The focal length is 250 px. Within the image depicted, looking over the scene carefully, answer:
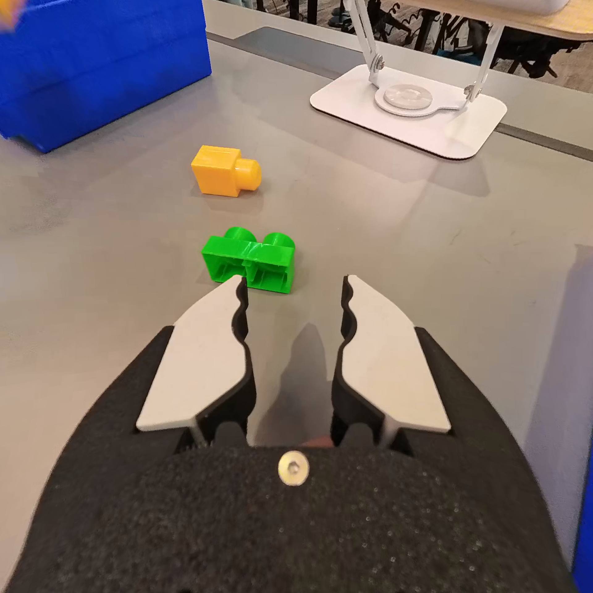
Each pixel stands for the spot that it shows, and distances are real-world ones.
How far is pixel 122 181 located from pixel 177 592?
326 millimetres

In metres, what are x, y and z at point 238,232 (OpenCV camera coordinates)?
(-0.044, -0.049, 0.191)

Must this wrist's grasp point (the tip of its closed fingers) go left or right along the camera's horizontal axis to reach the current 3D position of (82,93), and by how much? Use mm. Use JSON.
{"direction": "left", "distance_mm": 241}

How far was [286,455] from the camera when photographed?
51 mm

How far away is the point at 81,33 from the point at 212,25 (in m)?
0.370

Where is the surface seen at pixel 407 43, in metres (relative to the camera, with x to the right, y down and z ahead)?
(1.002, -2.294, 2.252)

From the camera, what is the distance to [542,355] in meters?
0.170

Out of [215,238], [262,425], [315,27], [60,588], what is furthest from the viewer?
[315,27]

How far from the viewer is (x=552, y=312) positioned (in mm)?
186

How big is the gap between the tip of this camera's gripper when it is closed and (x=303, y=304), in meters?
0.050

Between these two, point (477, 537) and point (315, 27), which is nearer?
point (477, 537)

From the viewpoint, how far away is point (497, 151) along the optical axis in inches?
11.26

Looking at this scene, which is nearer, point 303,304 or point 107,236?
point 303,304

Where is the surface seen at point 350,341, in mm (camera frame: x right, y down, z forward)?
(19, 15, 85)

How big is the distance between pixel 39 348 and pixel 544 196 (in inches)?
17.92

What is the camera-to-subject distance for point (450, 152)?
28.0 cm

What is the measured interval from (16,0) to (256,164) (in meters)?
0.156

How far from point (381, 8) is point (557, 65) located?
5.090ft

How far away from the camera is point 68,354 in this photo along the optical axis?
6.76 inches

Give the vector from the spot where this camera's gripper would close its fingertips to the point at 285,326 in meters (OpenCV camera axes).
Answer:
(-0.007, 0.032, 0.038)

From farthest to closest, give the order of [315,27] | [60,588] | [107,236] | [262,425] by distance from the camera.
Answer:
[315,27] > [107,236] > [262,425] > [60,588]

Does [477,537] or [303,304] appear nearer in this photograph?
[477,537]

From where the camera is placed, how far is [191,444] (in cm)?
6.3

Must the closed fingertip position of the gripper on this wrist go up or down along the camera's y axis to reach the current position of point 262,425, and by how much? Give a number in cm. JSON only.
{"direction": "down", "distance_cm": 8.8}

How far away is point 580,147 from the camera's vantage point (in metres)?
0.289

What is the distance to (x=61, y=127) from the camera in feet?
0.931

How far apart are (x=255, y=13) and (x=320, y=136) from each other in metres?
0.491
